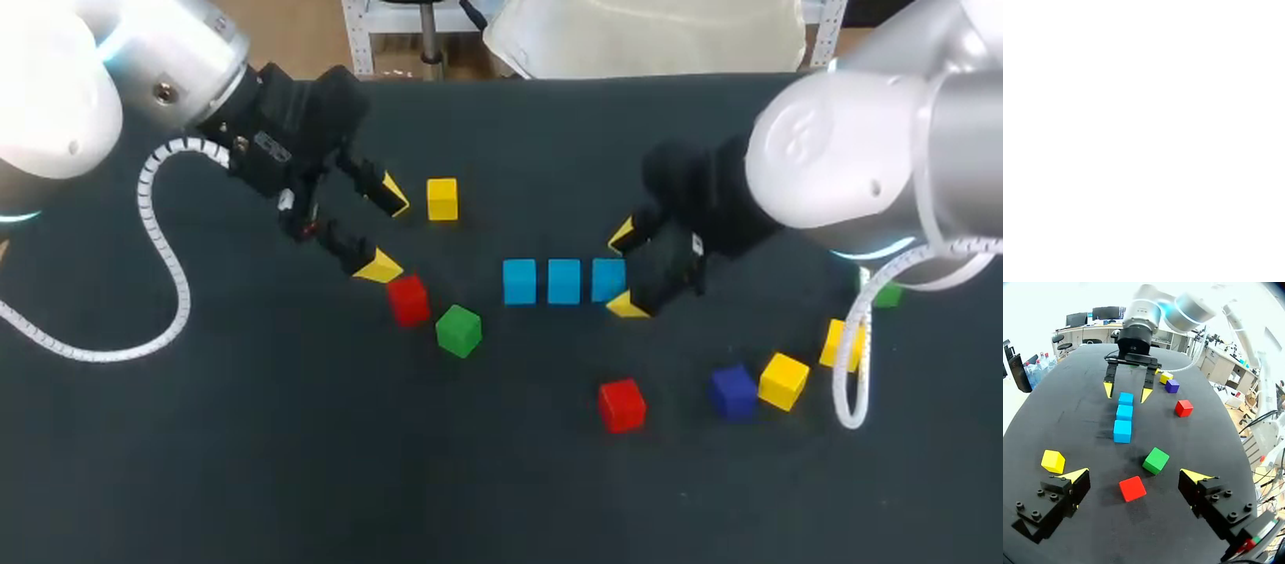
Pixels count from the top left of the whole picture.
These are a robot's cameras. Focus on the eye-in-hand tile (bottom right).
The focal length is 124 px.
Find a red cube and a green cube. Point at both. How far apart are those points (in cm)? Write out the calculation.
Red cube: at (1132, 488), depth ≈ 15.5 cm
Green cube: at (1156, 460), depth ≈ 18.4 cm
Difference in the image plane ≈ 4.8 cm
Depth difference = 18.4 - 15.5 = 2.9 cm
Distance = sqrt(difference in the image plane^2 + depth difference^2) = sqrt(4.8^2 + 2.9^2) = 5.6 cm
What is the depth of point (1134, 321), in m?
0.217
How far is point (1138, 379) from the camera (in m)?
0.380
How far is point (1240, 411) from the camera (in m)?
1.689
